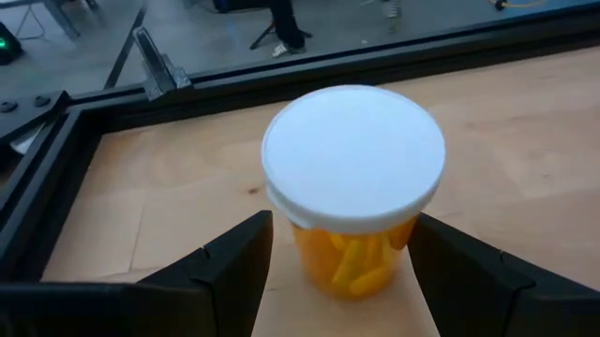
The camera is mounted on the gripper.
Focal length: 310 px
* **depth reading for the white cap (centimeters):** 8.3
* **object width the white cap (centimeters):** 4.9
